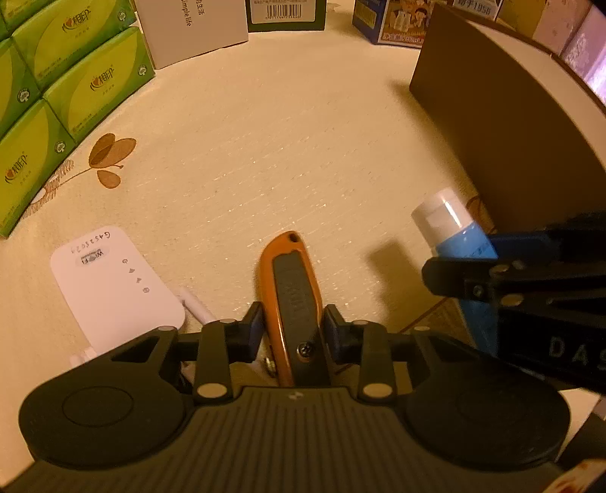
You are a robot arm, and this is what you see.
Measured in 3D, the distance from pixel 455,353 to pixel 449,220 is 70 mm.
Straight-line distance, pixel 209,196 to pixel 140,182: 68 mm.
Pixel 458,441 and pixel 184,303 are 162 mm apart.
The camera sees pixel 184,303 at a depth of 165 mm.
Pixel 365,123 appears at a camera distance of 244 mm.
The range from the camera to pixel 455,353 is 75 mm.
